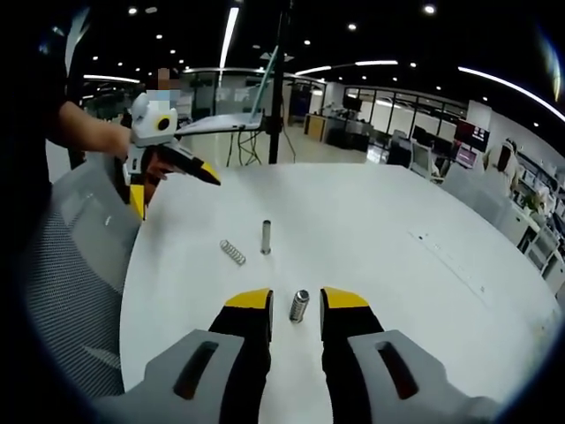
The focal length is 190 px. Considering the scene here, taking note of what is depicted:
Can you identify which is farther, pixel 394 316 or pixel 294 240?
pixel 294 240

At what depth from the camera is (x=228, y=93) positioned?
4615 mm

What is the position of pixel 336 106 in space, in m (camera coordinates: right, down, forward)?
(1.519, -3.343, 5.353)

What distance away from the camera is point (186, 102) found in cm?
418.9

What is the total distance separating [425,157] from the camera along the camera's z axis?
6.392 feet

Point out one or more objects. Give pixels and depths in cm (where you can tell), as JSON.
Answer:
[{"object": "sprung pin", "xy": [300, 306], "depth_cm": 17.7}, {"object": "grey mesh chair", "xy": [80, 266]}]

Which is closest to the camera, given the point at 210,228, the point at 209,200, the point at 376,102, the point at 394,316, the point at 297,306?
the point at 297,306

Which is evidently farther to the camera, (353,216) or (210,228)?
(353,216)

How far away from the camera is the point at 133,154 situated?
0.196 metres

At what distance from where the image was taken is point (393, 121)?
15.639ft

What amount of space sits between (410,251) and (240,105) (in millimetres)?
5823

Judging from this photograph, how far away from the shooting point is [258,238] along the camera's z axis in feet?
1.046

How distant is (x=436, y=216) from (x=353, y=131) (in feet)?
17.029

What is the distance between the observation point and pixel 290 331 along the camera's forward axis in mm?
182

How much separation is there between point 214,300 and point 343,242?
24.1 centimetres

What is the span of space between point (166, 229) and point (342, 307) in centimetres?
34.1

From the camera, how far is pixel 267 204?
0.419 m

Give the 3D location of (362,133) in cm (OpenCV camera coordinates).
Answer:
(214.5, -223.0, 498.2)
